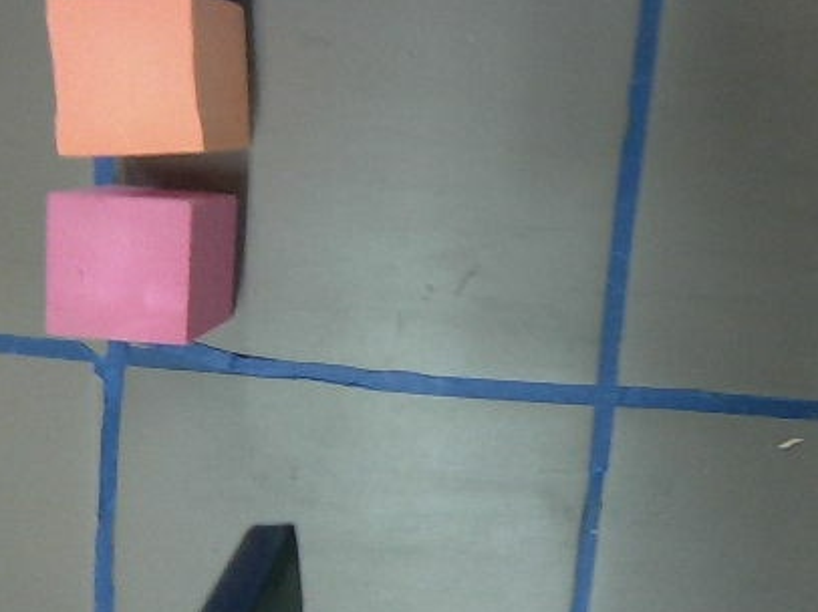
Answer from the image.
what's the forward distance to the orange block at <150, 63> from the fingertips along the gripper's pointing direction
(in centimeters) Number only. 22.2
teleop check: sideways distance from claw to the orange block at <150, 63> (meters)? left: 0.156
